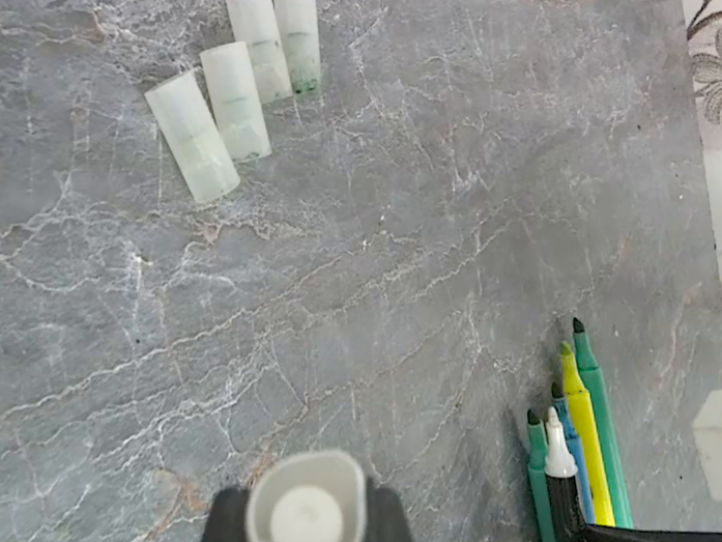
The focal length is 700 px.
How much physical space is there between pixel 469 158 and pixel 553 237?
0.097 meters

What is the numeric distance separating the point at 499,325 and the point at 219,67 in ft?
0.671

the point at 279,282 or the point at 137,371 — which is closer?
the point at 137,371

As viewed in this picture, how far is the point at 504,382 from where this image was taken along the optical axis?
362mm

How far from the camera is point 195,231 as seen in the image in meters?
0.215

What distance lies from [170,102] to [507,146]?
226mm

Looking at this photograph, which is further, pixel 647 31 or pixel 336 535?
pixel 647 31

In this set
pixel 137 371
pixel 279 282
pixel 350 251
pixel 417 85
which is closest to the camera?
pixel 137 371

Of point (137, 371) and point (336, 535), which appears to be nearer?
point (336, 535)

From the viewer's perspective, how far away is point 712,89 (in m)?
0.767

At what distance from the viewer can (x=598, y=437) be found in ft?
1.379

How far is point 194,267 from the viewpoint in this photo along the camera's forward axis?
0.214 meters

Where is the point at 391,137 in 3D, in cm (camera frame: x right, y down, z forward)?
(1.3, -5.5, 29.6)

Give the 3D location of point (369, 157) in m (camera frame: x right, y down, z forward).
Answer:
(0.003, -0.045, 0.283)

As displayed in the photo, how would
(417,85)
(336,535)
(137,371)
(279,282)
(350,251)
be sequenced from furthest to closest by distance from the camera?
(417,85), (350,251), (279,282), (137,371), (336,535)

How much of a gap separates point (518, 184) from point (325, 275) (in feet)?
0.543

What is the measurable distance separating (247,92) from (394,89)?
10.2cm

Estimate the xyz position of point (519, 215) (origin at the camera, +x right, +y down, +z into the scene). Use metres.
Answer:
(0.085, -0.031, 0.384)

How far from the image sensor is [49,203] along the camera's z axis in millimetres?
177

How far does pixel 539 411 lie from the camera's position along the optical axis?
389mm

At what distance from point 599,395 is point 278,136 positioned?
0.857ft

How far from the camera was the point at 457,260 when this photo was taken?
33.3 cm

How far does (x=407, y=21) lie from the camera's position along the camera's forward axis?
30.8 centimetres
